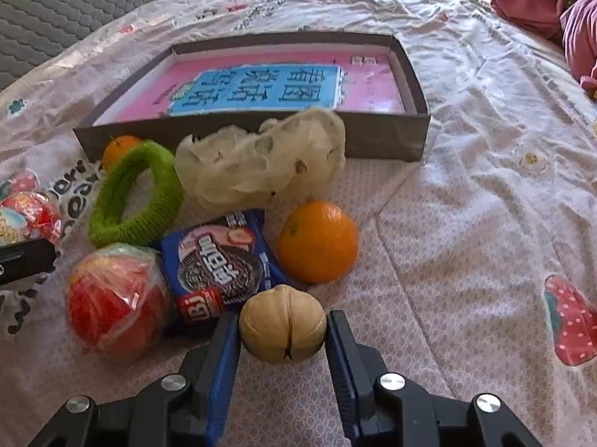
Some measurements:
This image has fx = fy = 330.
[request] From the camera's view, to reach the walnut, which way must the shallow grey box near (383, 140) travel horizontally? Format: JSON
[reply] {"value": "left"}
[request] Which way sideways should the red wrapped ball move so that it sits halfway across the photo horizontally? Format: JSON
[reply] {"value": "right"}
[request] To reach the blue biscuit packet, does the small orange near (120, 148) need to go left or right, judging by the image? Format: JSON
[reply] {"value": "right"}
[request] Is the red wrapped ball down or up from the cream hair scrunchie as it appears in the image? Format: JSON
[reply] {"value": "down"}
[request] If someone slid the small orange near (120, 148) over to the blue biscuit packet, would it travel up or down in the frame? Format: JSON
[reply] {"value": "down"}
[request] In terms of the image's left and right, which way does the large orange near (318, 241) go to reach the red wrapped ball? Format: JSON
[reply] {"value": "left"}
